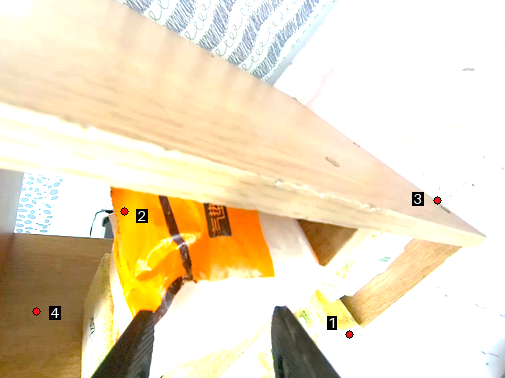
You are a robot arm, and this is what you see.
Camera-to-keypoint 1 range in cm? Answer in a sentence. Relative to the camera, keypoint 1 sits at a depth of 25.3 centimetres.
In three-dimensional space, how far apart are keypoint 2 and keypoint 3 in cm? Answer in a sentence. Keypoint 3 lies at a distance from keypoint 2 of about 26.3 centimetres.
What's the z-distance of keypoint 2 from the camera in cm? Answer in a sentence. Seen from the camera, keypoint 2 lies at a depth of 12.2 centimetres.
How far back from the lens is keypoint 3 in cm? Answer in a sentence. The picture puts keypoint 3 at a depth of 25.8 centimetres.
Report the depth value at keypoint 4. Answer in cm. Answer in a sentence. The range from the camera to keypoint 4 is 26.3 centimetres.
